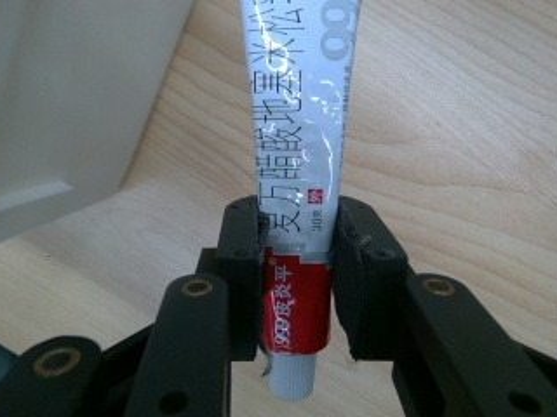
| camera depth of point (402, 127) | 19.4 cm |
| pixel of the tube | (298, 131) |
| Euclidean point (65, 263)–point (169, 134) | 10.6 cm |
